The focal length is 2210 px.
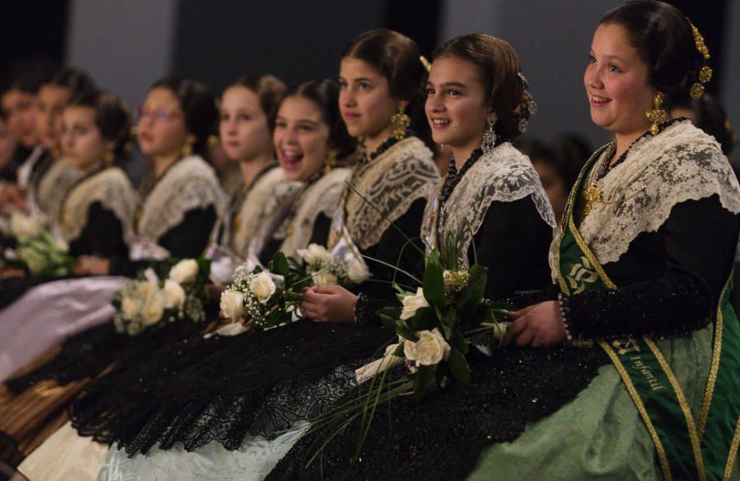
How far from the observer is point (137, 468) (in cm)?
605

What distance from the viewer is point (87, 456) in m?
6.67

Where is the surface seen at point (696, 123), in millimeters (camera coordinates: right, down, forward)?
(1034, -371, 7001)

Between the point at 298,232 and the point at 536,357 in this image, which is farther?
the point at 298,232

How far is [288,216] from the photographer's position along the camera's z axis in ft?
27.9

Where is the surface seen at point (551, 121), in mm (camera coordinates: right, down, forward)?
(775, -512, 9469)

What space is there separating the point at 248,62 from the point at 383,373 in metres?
8.58

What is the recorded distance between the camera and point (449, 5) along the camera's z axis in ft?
38.6

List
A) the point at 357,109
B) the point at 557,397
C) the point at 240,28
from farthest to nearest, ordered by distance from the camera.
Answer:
the point at 240,28 > the point at 357,109 > the point at 557,397

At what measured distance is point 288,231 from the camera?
26.9 feet

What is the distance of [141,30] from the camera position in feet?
46.5

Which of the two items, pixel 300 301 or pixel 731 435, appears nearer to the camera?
pixel 731 435

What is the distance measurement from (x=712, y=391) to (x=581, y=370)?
30cm

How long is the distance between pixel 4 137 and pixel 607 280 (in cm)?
1024

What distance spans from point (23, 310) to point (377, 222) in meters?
2.69

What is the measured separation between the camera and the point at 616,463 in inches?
180

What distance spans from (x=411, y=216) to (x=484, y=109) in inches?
32.9

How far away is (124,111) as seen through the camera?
1143 cm

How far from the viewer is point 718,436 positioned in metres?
4.93

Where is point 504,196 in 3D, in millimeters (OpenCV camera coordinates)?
(355, -115, 5824)

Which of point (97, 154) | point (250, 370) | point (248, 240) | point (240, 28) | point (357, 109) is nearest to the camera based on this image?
point (250, 370)

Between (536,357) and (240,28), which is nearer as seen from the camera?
(536,357)

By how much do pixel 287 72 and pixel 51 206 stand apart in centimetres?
221
